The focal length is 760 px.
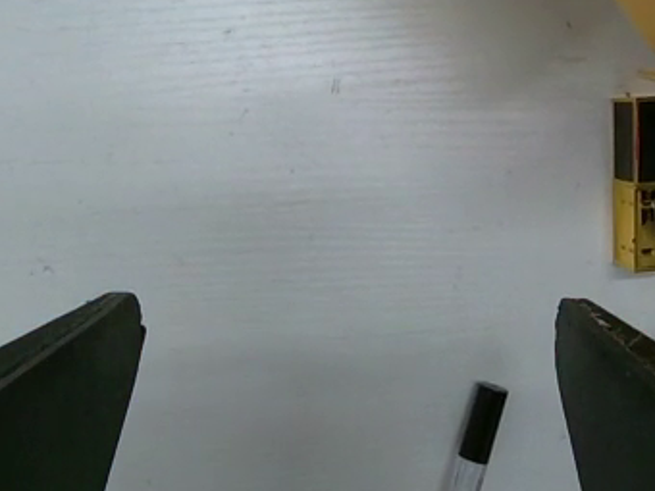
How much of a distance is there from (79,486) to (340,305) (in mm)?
212

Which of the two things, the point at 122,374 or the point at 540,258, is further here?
the point at 540,258

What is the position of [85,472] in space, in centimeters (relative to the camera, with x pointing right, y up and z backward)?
(-4.0, -3.8, -12.8)

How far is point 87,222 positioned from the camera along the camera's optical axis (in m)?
0.320

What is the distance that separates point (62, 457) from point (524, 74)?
25.8cm

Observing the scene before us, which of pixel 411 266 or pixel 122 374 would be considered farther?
pixel 411 266

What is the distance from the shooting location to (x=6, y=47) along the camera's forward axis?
0.306 m

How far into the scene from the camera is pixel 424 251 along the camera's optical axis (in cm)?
32.9

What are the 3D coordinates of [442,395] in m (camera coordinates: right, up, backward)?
(0.052, -0.068, -0.341)

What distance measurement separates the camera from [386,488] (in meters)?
0.347

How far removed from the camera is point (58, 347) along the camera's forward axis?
117mm

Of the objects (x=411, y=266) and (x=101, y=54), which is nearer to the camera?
(x=101, y=54)

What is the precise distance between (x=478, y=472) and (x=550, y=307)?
0.080 meters

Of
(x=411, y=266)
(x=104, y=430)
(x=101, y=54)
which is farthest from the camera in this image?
(x=411, y=266)

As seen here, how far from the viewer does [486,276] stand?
332 millimetres

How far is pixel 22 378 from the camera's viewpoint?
10.5 cm

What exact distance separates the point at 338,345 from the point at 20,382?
0.773 ft

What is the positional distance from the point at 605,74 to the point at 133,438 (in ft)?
0.852

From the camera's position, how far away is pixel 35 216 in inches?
12.54

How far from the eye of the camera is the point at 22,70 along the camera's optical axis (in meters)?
0.308

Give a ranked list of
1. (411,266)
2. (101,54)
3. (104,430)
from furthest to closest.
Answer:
1. (411,266)
2. (101,54)
3. (104,430)

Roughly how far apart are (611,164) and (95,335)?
26.1 centimetres

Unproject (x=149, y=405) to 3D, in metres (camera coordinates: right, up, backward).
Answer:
(-0.077, -0.069, -0.335)
